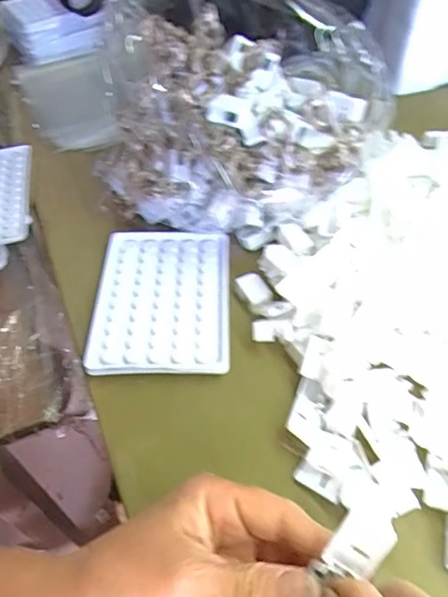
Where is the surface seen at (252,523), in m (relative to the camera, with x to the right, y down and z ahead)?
(0.013, 0.102, 0.231)

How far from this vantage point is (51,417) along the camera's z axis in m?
0.374

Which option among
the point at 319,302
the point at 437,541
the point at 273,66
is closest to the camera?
the point at 437,541

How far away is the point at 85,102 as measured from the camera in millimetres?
533

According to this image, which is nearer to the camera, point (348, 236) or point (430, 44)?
point (348, 236)

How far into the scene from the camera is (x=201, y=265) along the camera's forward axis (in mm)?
391

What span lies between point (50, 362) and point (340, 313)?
0.747ft

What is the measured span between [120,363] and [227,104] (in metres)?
0.191

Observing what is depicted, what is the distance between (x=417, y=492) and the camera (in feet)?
0.924

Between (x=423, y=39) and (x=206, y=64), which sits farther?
(x=423, y=39)

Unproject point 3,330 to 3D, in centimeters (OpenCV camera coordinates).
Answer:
(-18.3, 2.7, 42.1)

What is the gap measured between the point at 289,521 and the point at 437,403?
135 millimetres

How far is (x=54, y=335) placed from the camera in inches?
16.02

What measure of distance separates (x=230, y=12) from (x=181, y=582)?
0.398 meters

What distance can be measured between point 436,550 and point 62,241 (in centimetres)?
35.3

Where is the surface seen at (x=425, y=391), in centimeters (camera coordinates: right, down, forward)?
(12.5, 5.7, 31.2)

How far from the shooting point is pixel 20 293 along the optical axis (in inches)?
17.17

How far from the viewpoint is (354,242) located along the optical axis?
36.0 centimetres

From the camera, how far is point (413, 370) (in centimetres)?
32.0

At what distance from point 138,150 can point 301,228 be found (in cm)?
14.2

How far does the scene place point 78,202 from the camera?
438 millimetres

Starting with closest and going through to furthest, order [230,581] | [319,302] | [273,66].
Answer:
[230,581], [319,302], [273,66]
